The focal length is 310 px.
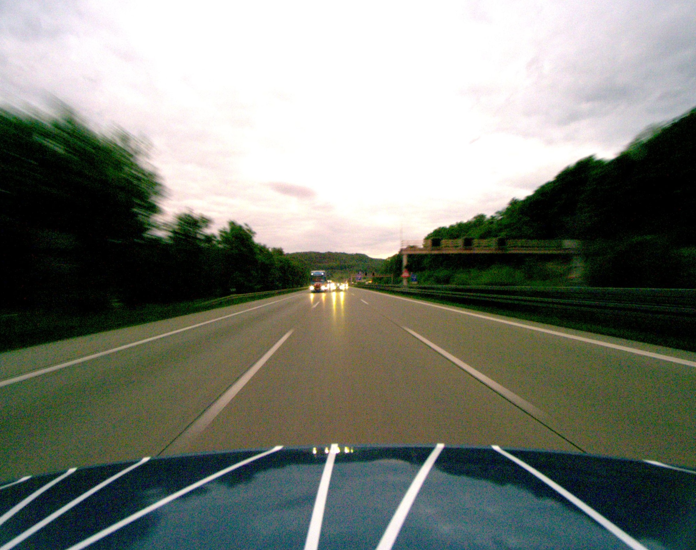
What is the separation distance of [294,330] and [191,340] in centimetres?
339

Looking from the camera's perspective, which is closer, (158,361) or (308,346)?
(158,361)

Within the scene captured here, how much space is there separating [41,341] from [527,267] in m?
67.2

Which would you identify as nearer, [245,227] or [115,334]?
[115,334]

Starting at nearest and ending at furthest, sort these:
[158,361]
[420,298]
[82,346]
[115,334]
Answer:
[158,361], [82,346], [115,334], [420,298]

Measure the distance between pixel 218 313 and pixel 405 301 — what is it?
14.2m

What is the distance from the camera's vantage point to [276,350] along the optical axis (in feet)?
25.9

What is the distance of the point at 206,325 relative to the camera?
13.2m

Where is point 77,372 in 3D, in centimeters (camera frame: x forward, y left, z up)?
(610, 553, -199)

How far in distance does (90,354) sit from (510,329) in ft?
40.1

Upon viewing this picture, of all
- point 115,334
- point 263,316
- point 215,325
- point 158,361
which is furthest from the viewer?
point 263,316

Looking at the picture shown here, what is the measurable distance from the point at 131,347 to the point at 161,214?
17.6 m

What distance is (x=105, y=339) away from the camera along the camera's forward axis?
10125 mm

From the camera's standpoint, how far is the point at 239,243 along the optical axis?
38.5m

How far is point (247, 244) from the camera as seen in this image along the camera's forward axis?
39.4 metres

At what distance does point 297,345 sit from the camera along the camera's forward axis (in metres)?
8.50

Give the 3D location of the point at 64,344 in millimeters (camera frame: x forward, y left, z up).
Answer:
(9351, 8844, -2165)

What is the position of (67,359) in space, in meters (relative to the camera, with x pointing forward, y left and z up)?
(7.24, 6.81, -2.04)

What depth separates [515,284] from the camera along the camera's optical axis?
47.0 ft

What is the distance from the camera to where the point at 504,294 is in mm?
14658

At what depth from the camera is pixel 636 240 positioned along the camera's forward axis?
38.6 meters

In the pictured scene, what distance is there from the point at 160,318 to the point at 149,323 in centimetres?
118

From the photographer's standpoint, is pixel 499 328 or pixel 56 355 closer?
pixel 56 355
